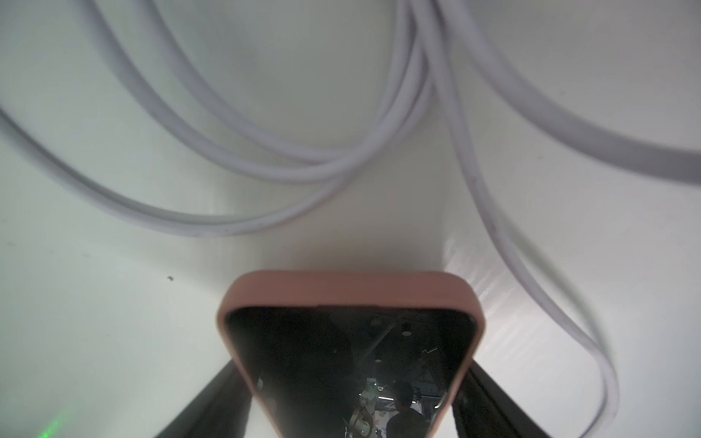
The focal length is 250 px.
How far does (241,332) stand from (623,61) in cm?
11.9

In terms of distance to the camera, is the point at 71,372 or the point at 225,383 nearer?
the point at 225,383

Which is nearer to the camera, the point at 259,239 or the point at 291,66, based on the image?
the point at 291,66

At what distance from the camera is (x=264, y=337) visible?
0.234ft

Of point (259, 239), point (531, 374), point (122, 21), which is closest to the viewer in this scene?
point (122, 21)

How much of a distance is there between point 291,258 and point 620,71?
0.106m

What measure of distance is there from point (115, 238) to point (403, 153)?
0.346ft

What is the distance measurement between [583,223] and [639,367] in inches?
3.81

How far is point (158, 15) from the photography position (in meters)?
0.058

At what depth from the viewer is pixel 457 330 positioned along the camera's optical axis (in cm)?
6.8

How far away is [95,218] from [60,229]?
0.016 m

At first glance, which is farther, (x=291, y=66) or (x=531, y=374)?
(x=531, y=374)

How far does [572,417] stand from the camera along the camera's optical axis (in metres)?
0.141

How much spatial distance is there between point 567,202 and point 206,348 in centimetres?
15.8

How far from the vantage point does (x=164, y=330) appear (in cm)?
11.3

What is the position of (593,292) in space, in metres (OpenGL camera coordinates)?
(0.096, -0.028, -0.096)

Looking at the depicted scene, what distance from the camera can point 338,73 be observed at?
0.063 meters

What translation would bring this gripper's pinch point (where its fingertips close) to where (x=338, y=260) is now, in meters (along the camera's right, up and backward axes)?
(-0.004, 0.035, 0.004)

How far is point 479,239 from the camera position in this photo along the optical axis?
8.6cm

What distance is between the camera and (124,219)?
85mm

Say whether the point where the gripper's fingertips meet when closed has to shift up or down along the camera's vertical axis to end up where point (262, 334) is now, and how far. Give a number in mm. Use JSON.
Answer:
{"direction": "up", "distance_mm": 19}

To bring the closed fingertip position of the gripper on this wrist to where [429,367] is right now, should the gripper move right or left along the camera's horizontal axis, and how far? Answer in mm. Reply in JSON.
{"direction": "right", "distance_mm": 25}

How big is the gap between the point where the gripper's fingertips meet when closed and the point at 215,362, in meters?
0.076

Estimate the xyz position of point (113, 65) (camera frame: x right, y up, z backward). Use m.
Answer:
(-0.061, 0.037, -0.063)

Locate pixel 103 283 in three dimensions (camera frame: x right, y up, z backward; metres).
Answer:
(-0.101, -0.025, -0.100)

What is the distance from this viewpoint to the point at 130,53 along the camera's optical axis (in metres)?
0.062

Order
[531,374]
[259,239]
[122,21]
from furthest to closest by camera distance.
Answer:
[531,374] > [259,239] > [122,21]
